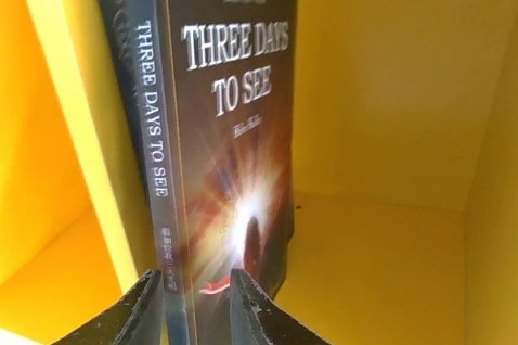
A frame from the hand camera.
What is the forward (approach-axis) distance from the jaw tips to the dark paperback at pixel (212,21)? Roughly 7.3 centimeters ahead of the tips.
